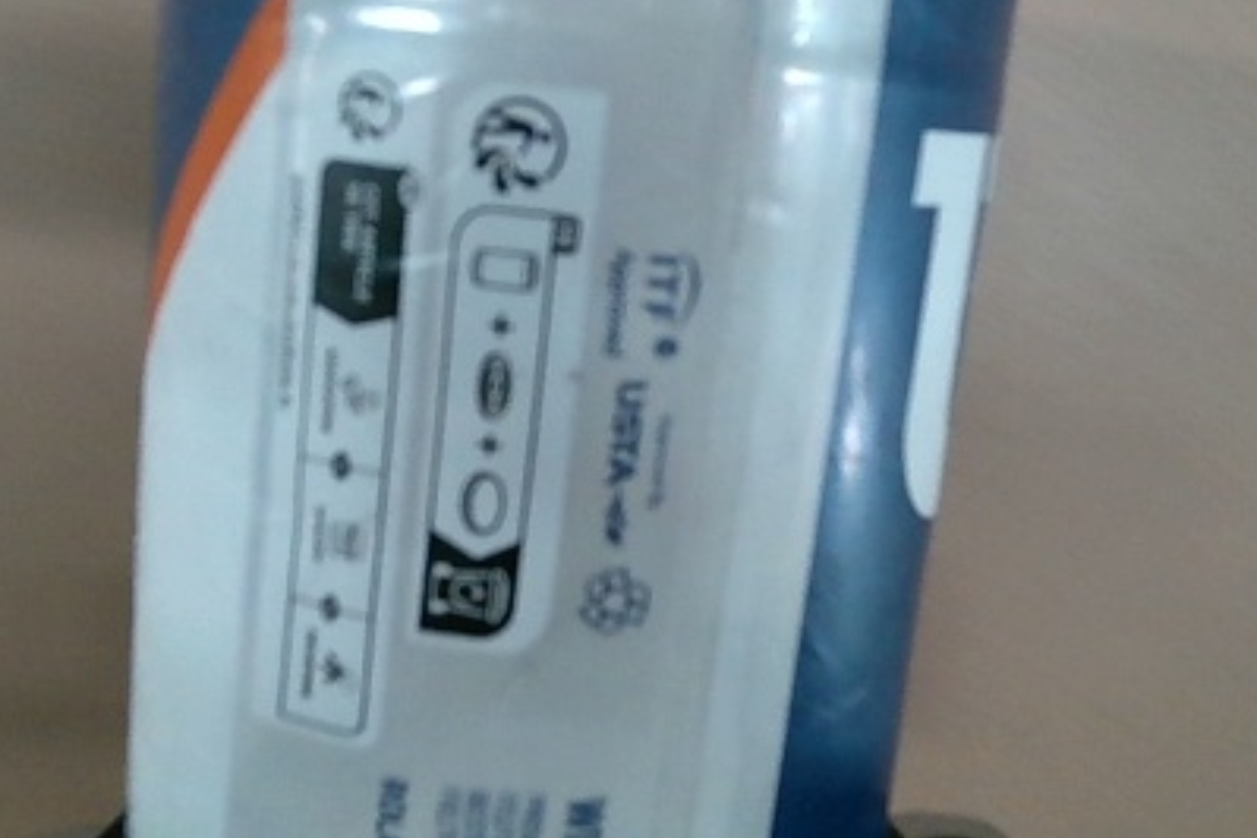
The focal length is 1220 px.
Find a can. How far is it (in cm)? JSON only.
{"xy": [584, 55], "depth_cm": 8.1}
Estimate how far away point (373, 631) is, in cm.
8.7
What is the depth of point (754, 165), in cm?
8.4
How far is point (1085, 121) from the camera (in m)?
0.18
